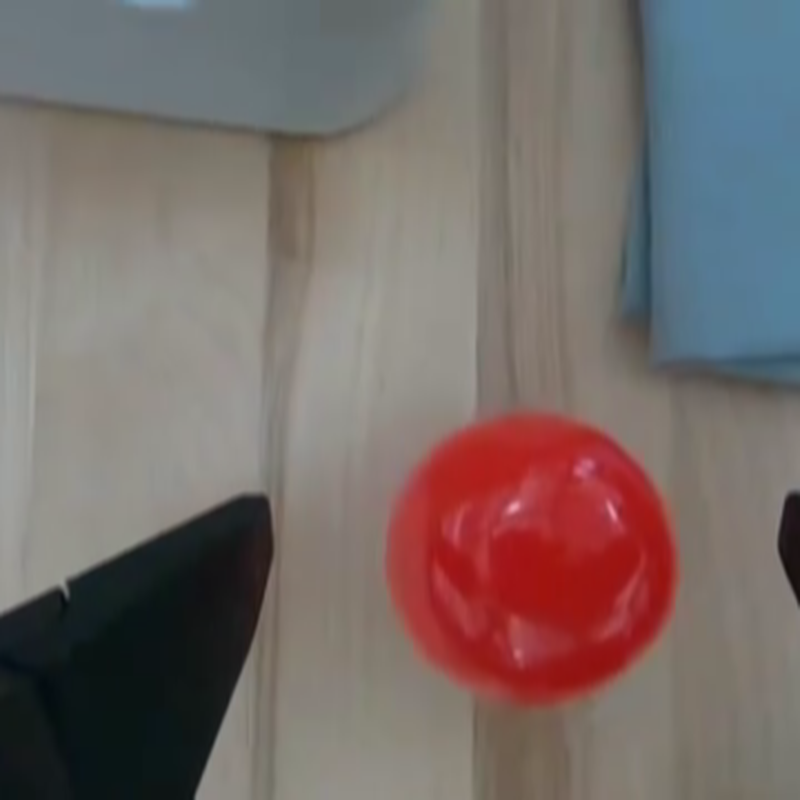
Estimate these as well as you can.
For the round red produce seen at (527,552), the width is 5.2 centimetres.
